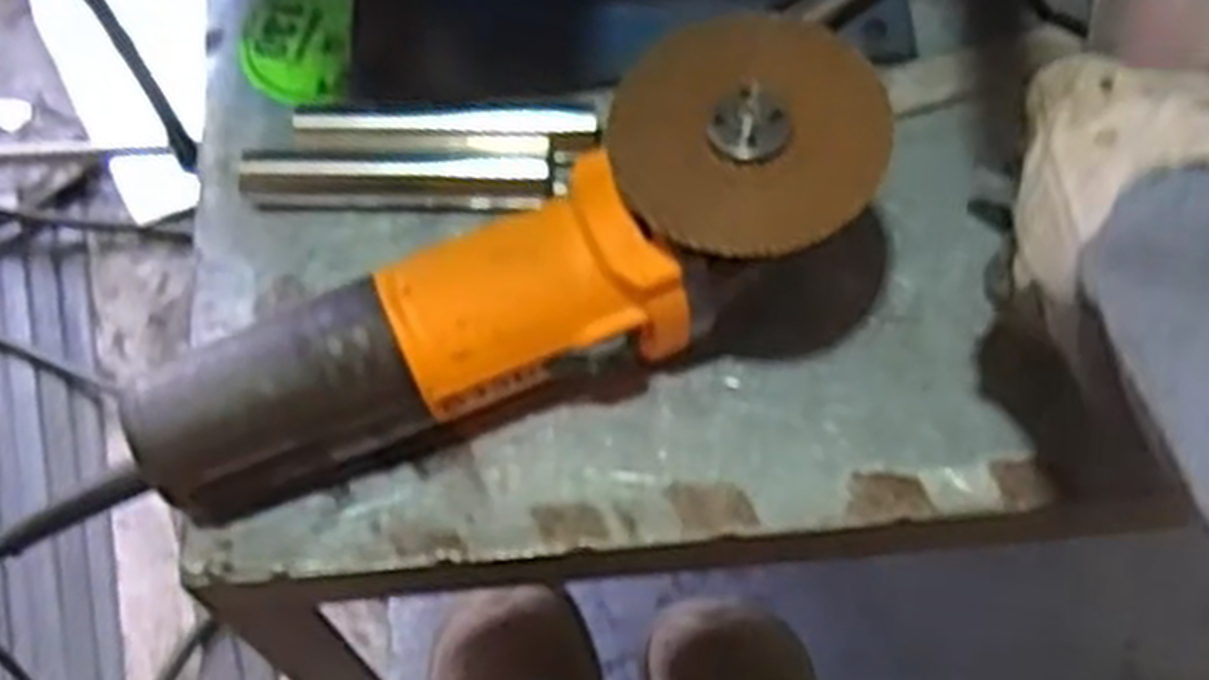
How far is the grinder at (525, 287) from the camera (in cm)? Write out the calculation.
Opposite edges: (181, 510), (869, 59)
Real span ≈ 30.2 cm
Span in the image = √((869 − 181)² + (510 − 59)²) = 823 px
Focal length ≈ 1330 px
Depth = focal length × real span / span in the image = 1330 × 30.2 / 823 = 48.8 cm
